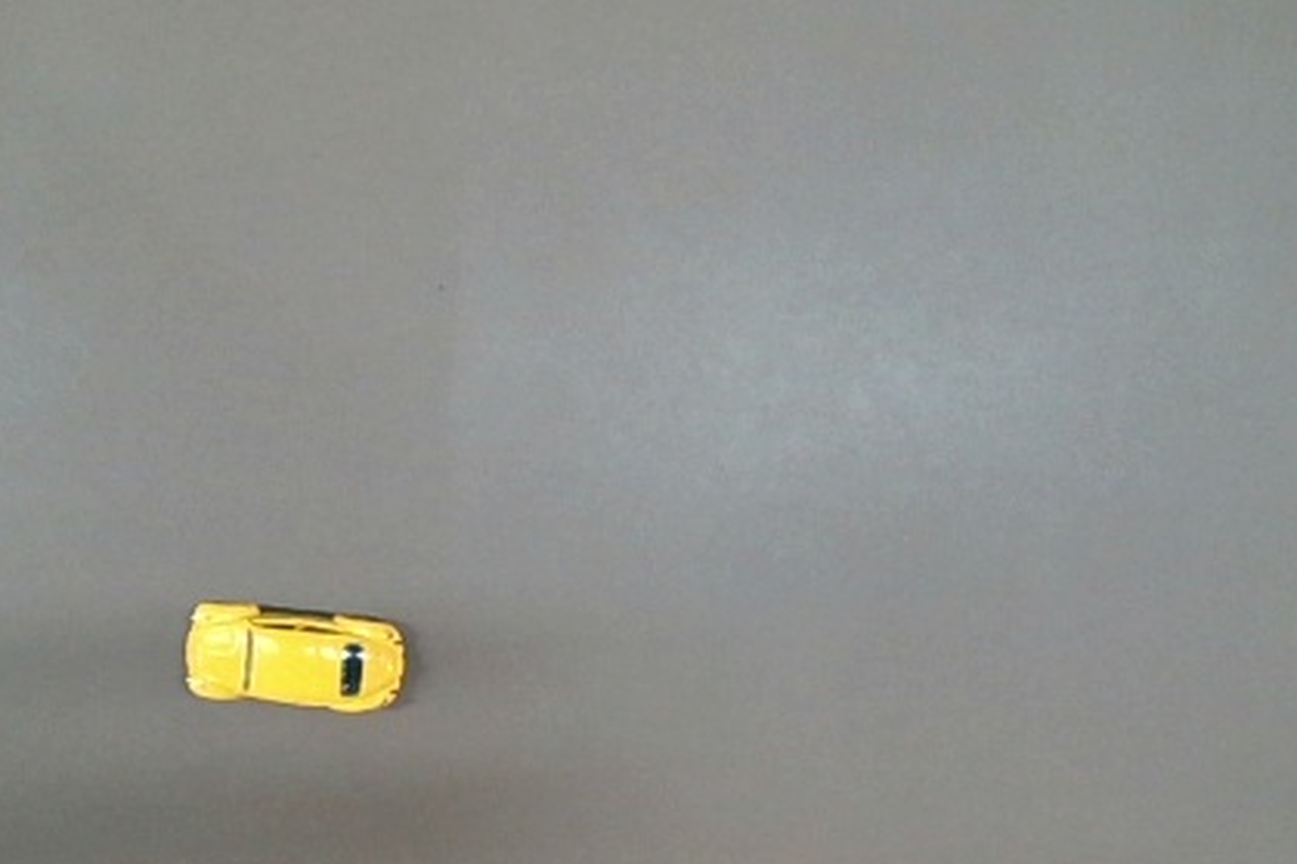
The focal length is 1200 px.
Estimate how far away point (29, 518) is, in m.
0.590
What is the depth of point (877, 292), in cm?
57.8
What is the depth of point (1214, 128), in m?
0.570
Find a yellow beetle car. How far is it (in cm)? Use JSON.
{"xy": [280, 654], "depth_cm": 56.6}
